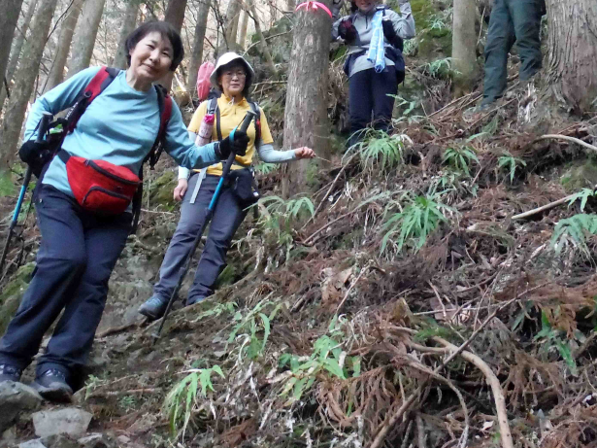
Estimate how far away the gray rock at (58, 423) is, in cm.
276.2
